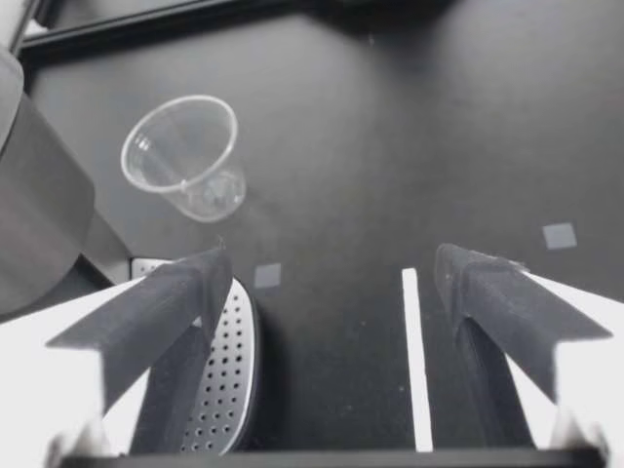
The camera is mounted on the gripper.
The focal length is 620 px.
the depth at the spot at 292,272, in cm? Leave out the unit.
47.3

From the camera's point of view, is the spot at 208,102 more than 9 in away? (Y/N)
Y

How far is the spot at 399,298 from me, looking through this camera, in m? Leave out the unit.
0.440

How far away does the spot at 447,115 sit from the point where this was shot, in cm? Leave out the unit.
52.0

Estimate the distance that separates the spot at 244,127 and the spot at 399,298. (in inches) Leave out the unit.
9.2

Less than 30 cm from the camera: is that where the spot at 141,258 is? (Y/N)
N

